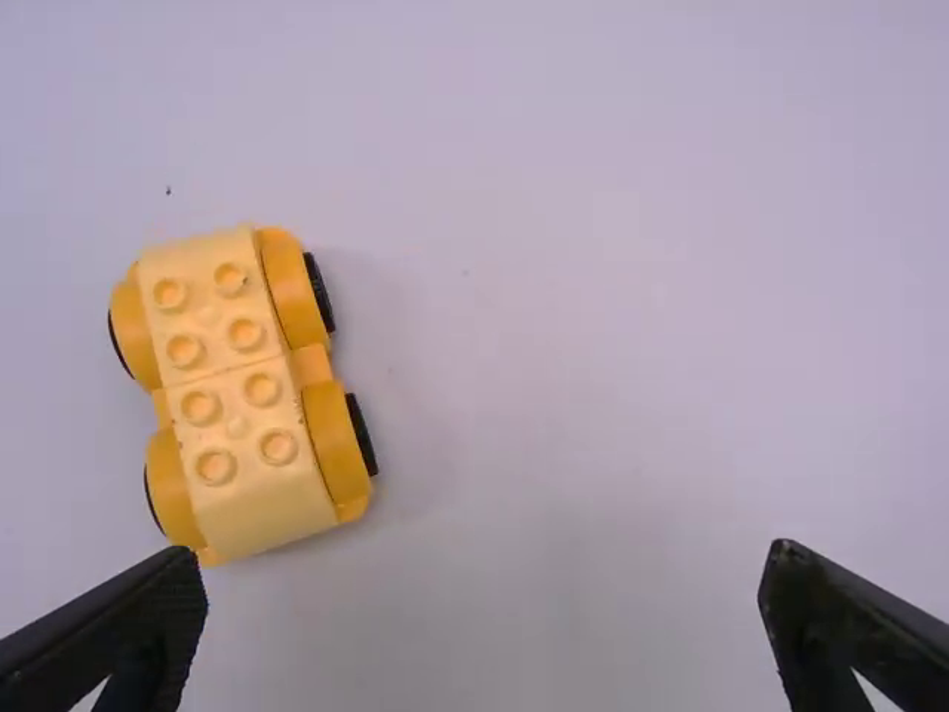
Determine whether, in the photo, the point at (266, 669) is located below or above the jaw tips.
Below.
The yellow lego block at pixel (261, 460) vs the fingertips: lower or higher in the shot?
Higher.
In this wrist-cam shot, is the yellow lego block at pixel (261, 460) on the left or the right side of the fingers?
Left.
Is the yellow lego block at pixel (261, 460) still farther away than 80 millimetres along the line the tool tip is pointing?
No.
